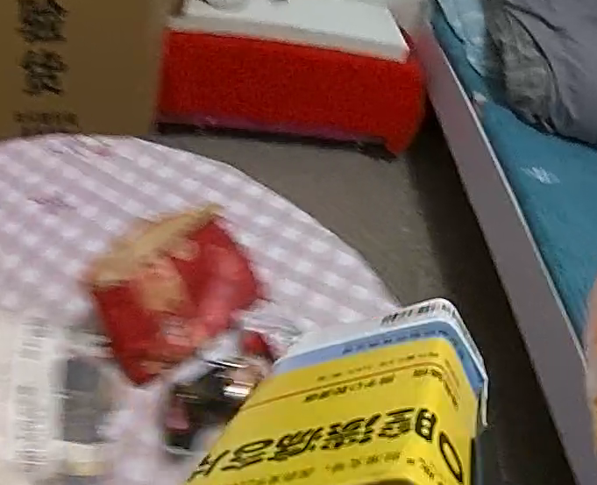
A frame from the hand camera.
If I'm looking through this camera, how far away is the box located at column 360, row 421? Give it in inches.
3.9 inches.
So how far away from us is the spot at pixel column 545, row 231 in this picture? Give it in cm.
97.8 centimetres.
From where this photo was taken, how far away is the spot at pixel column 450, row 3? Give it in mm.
1549 millimetres.
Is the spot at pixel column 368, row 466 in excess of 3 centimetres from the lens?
Yep.
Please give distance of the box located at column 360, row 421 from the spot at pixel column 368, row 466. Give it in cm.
1.6 centimetres.
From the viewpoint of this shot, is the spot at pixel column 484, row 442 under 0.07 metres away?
Nope.
